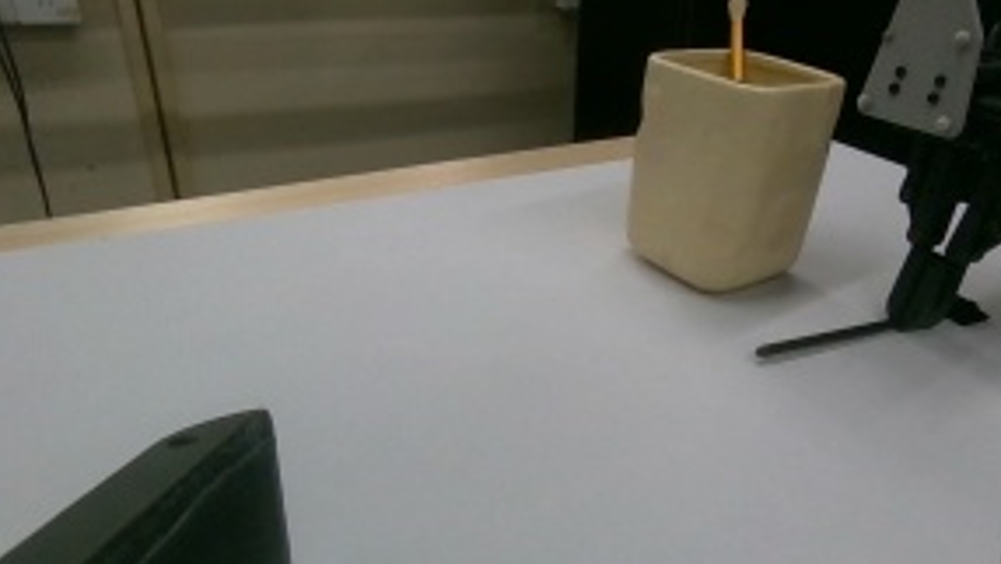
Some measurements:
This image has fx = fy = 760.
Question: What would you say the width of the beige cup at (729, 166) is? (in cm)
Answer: ~9.6 cm

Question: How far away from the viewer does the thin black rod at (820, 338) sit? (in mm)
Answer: ~378 mm

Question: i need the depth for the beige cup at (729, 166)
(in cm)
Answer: ~37.4 cm

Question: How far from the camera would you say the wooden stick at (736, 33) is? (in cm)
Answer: ~42.0 cm

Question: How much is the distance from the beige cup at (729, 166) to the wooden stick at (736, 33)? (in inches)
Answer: ~4.0 in

